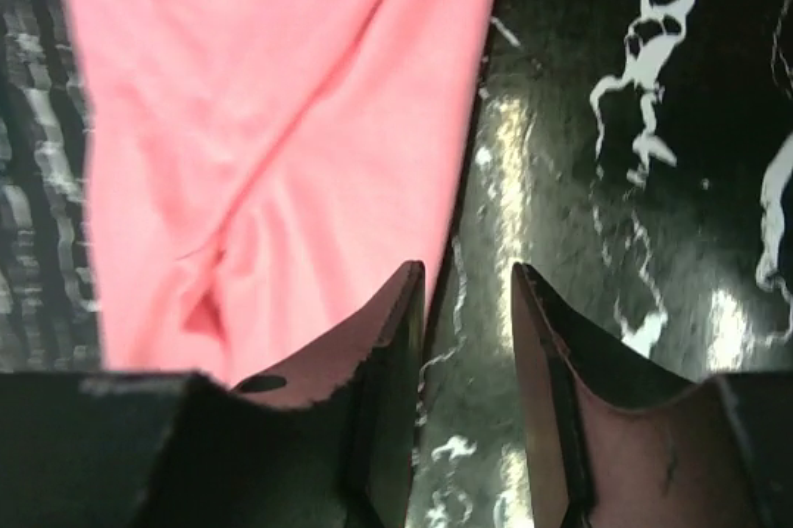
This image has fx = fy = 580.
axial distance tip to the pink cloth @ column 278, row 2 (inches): 4
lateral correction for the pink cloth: left
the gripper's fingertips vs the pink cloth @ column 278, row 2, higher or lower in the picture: lower
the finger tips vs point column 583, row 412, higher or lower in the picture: higher
